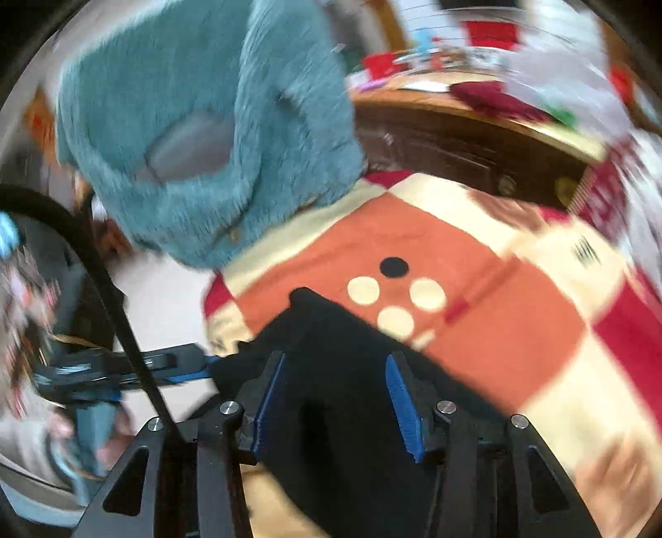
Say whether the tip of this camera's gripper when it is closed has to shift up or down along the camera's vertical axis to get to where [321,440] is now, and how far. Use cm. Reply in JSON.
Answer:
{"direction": "down", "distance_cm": 7.0}

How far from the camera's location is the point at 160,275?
145.7cm

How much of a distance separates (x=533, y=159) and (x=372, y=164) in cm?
81.7

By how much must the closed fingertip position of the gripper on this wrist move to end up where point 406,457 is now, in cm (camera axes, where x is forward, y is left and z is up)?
(0.6, -4.6, -6.8)

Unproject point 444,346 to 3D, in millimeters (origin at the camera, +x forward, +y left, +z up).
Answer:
(180, -86, -40)

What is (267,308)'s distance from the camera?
0.29 m

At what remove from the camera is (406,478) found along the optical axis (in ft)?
0.42

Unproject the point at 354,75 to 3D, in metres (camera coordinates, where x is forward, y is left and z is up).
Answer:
(1.001, -0.118, 1.180)

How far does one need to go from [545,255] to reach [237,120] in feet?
1.26

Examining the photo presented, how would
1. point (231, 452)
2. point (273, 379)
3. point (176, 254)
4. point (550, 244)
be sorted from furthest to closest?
point (176, 254), point (550, 244), point (273, 379), point (231, 452)

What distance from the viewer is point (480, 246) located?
231mm

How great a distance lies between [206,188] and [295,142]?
0.426 feet

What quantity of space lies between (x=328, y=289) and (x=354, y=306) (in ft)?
0.13

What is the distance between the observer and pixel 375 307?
9.39 inches

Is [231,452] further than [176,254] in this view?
No

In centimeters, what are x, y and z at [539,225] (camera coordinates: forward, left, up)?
(21.6, -24.0, 8.0)

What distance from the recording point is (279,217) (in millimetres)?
330

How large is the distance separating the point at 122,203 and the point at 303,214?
264mm

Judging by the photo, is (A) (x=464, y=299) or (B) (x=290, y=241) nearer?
(A) (x=464, y=299)

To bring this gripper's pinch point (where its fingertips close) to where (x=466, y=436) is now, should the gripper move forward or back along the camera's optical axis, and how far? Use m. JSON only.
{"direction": "back", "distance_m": 0.075}

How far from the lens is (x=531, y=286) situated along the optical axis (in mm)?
171

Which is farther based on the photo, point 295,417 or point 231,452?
point 295,417

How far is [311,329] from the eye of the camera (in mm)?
220

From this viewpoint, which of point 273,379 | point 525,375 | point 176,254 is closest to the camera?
point 273,379

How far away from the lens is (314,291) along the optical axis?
0.28 m

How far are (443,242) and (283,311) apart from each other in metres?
0.18

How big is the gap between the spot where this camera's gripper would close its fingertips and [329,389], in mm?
66
